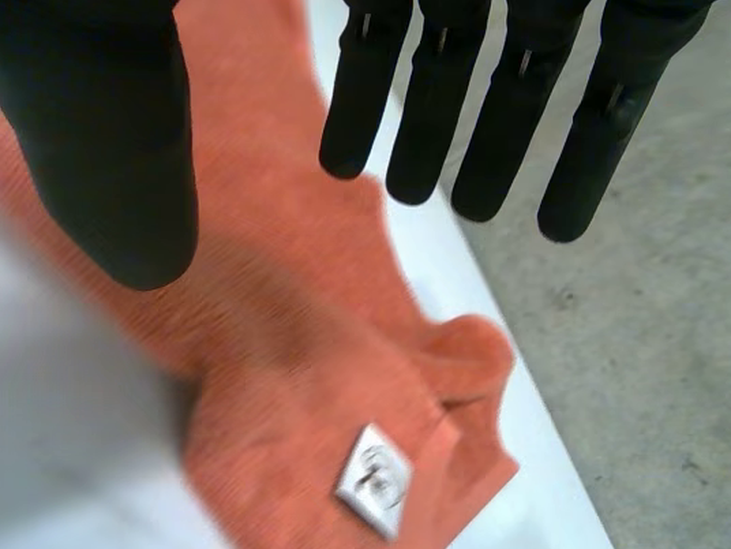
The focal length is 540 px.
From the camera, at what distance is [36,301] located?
19.0cm

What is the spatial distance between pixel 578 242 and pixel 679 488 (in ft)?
0.872

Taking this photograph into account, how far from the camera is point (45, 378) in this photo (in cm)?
17.9

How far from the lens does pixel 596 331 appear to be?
1.861 feet

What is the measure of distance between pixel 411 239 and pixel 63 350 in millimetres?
347

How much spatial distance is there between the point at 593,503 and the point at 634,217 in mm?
303

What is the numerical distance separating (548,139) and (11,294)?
551mm

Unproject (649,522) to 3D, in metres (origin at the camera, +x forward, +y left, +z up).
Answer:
(0.537, -0.289, -0.252)

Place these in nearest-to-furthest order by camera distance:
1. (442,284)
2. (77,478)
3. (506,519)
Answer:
(77,478)
(506,519)
(442,284)

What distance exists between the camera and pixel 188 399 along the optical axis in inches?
8.53

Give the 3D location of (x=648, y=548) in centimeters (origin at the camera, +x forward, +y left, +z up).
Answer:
(53.7, -28.8, -27.8)

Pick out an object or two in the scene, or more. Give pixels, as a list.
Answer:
- label (377,478)
- towel (293,403)

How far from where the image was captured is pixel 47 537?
0.520 ft

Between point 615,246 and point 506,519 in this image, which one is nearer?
point 506,519

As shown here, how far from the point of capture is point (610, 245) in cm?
56.3

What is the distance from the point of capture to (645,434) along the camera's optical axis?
541 millimetres

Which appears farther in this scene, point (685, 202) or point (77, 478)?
point (685, 202)

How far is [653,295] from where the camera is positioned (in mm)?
540
